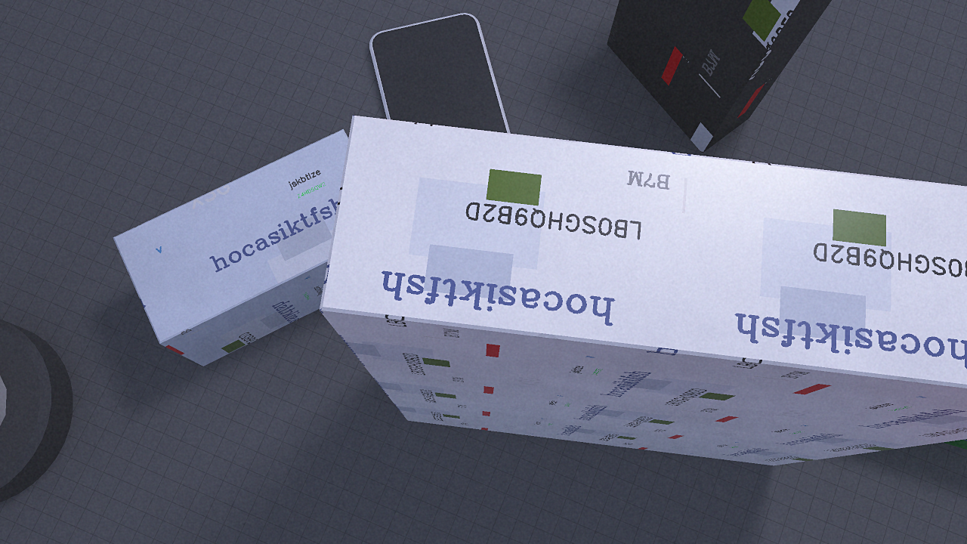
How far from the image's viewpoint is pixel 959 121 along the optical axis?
562 mm

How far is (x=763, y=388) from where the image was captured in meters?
0.258

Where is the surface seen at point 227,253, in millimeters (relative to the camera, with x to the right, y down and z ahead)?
(-129, -9, 459)

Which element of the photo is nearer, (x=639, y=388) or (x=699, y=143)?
(x=639, y=388)

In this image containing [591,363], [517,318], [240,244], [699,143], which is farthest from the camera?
[699,143]

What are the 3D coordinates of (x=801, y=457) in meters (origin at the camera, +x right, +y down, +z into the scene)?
(0.154, 0.090, 0.442)

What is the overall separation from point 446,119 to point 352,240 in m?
0.333

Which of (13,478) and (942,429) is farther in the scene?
(13,478)

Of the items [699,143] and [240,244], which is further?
[699,143]

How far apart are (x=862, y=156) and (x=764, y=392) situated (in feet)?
1.128

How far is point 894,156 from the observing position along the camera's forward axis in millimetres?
556

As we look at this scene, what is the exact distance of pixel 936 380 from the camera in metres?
0.221

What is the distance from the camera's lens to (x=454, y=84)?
55.6 centimetres

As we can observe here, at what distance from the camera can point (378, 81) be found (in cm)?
55.8

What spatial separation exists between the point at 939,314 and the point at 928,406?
0.042m

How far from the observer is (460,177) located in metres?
0.233

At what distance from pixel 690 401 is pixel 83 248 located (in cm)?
38.9

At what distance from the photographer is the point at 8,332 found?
1.607ft

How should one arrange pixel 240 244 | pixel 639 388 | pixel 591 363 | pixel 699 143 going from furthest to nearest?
pixel 699 143 → pixel 240 244 → pixel 639 388 → pixel 591 363

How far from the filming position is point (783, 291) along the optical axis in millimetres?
226

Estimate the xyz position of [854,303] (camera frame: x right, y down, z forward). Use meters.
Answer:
(0.092, 0.008, 0.226)

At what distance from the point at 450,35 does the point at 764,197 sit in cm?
36.8
